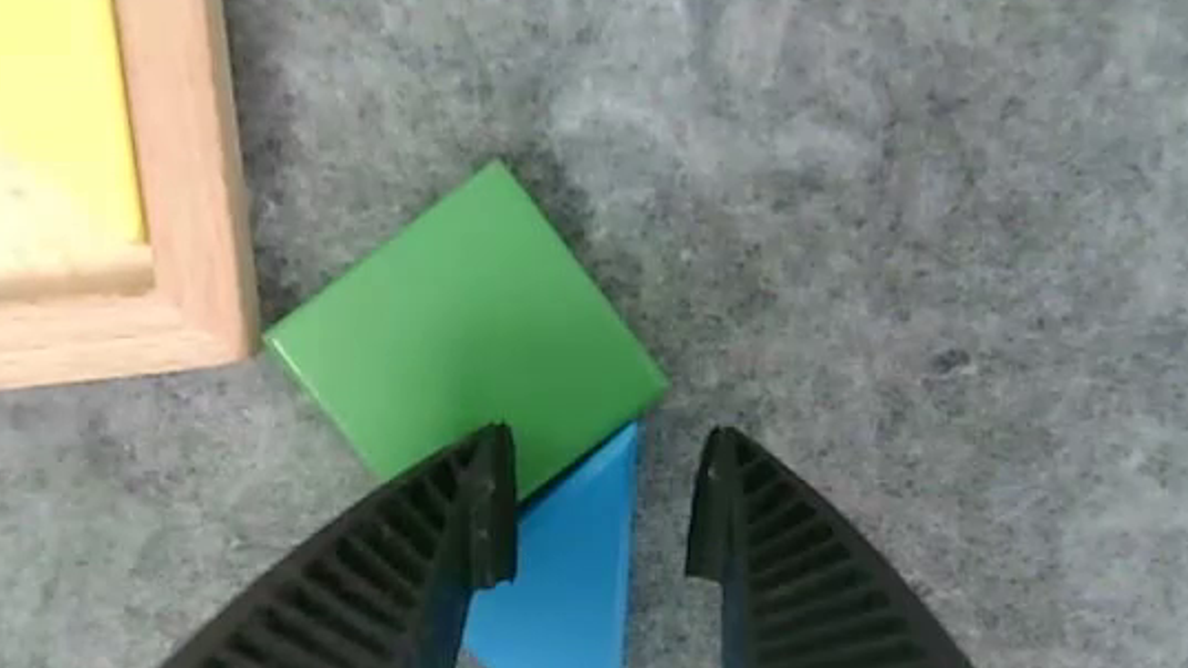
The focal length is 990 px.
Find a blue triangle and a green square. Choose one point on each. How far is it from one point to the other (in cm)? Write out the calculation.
Blue triangle: pixel (549, 629), depth: about 12.5 cm
Green square: pixel (470, 324), depth: about 12.0 cm
Gap across the image: about 3.9 cm
Depth gap = 12.5 - 12.0 = 0.5 cm
Distance = sqrt(gap across the image^2 + depth gap^2) = sqrt(3.9^2 + 0.5^2) = 3.9 cm
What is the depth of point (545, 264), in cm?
12.0
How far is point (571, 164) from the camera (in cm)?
12.7
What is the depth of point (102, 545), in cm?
12.8
